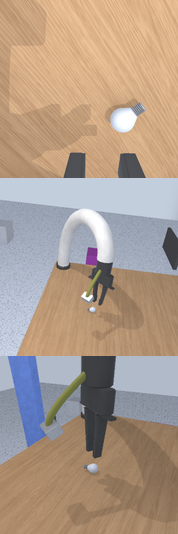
> Work out how far the point at (6, 87) is from the bulb at (126, 117).
A: 0.205m B: 0.135m
B
> please estimate depth for the point at (107, 48)
A: 0.080m B: 0.167m
B
> The point at (67, 82) or the point at (106, 18): which one is nearer the camera?
A: the point at (67, 82) B: the point at (106, 18)
B
